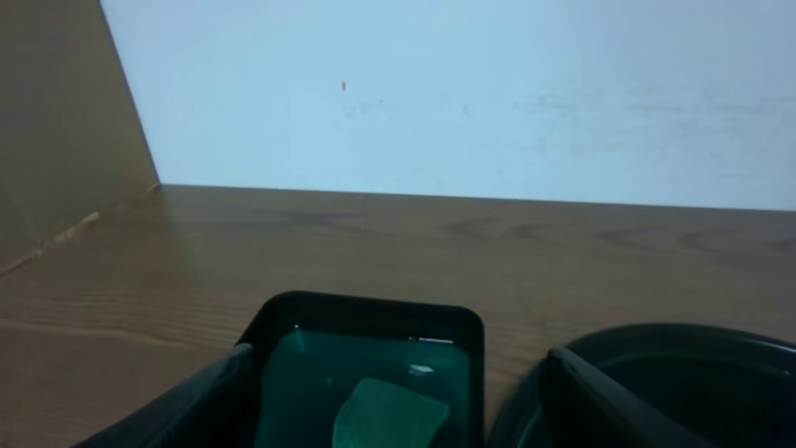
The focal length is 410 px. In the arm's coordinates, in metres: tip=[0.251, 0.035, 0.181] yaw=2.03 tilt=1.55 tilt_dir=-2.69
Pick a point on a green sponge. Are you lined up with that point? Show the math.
Green sponge: pixel (388, 417)
Where the gripper would land if it went straight down: below the image
Error right in the image ~ -0.009 m
Error up in the image ~ 0.107 m
Image right, in the arm's axes = (cos(yaw), sin(yaw)) = (cos(2.03), sin(2.03)) = (-0.443, 0.896)
Image up, in the arm's axes = (-sin(yaw), cos(yaw)) = (-0.896, -0.443)
Move = error right * image right + error up * image up = -0.009 * (-0.443, 0.896) + 0.107 * (-0.896, -0.443) = (-0.092, -0.055) m
Target = tip + move = (0.251, 0.035) + (-0.092, -0.055) = (0.159, -0.020) m
Length of the move = sqrt((-0.092)**2 + (-0.055)**2) = 0.107 m
Lined up (within 0.02 m)? 0.107 >= 0.02, so no
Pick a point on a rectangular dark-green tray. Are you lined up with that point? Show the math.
Rectangular dark-green tray: pixel (361, 316)
Where the gripper would land if it went straight down: below the image
Error right in the image ~ -0.035 m
Error up in the image ~ 0.210 m
Image right, in the arm's axes = (cos(yaw), sin(yaw)) = (cos(2.03), sin(2.03)) = (-0.443, 0.896)
Image up, in the arm's axes = (-sin(yaw), cos(yaw)) = (-0.896, -0.443)
Move = error right * image right + error up * image up = -0.035 * (-0.443, 0.896) + 0.210 * (-0.896, -0.443) = (-0.173, -0.124) m
Target = tip + move = (0.251, 0.035) + (-0.173, -0.124) = (0.078, -0.089) m
Length of the move = sqrt((-0.173)**2 + (-0.124)**2) = 0.213 m
Lined up (within 0.02 m)? 0.213 >= 0.02, so no
